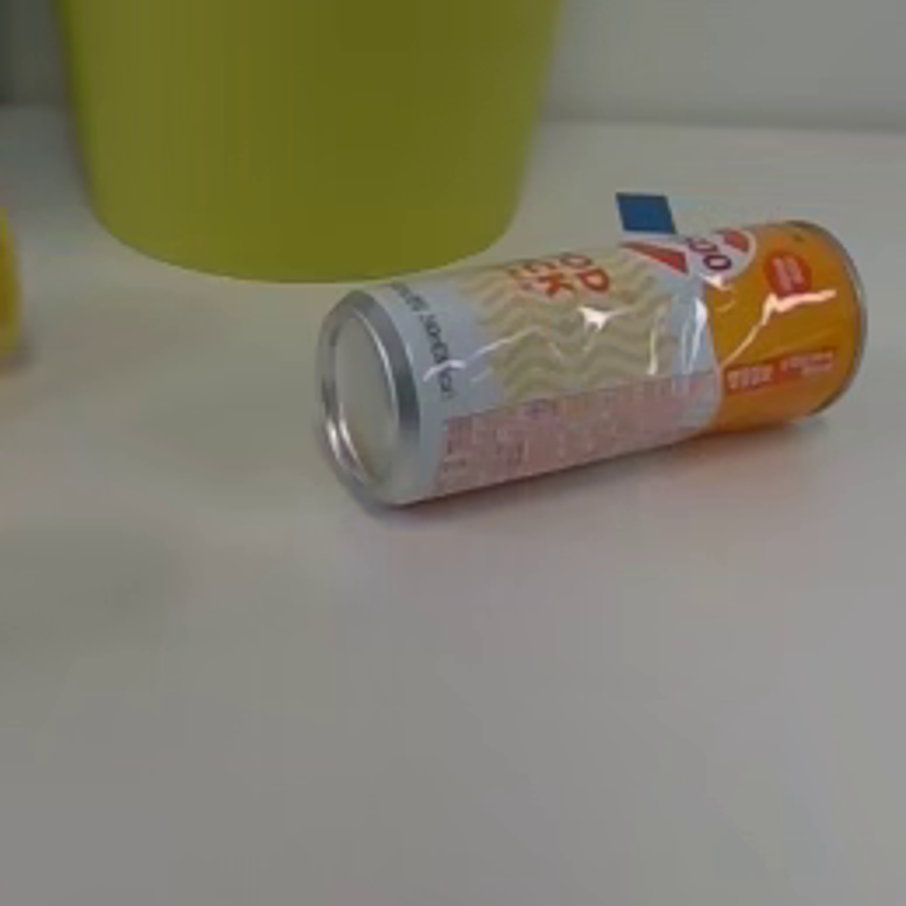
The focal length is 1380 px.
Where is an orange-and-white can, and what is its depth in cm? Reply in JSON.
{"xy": [404, 393], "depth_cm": 31.2}
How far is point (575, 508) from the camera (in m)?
0.34
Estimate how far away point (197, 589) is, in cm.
31.6
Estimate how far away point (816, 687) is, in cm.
29.1
